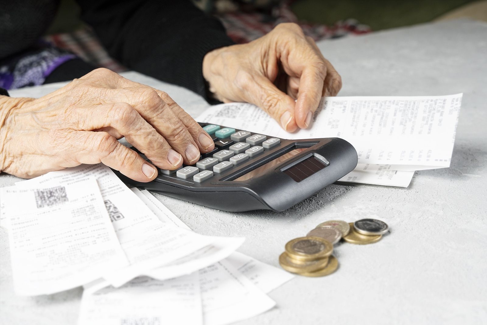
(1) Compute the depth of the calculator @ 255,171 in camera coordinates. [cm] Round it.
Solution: Roughly 41cm from the viewpoint.
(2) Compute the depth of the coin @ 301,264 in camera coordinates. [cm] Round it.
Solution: Roughly 34cm from the viewpoint.
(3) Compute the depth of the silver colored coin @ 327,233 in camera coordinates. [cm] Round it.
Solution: Roughly 37cm from the viewpoint.
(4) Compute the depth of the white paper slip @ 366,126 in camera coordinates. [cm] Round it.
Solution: Roughly 47cm from the viewpoint.
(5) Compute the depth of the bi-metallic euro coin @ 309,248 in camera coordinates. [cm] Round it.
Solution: Roughly 35cm from the viewpoint.
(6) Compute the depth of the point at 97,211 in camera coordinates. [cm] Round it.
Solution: Roughly 39cm from the viewpoint.
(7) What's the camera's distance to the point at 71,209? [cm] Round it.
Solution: It's 39cm away.
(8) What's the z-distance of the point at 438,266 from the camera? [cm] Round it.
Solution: Maybe 35cm.
